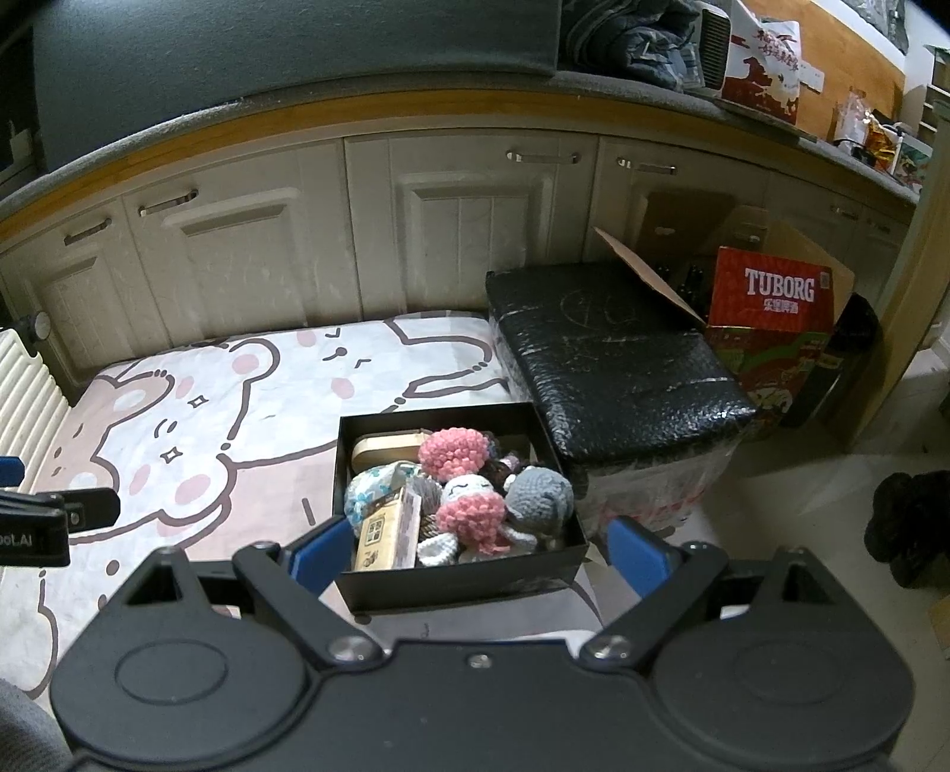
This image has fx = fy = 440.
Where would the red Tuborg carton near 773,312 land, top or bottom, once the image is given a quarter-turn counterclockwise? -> top
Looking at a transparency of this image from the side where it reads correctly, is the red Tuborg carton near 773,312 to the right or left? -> right
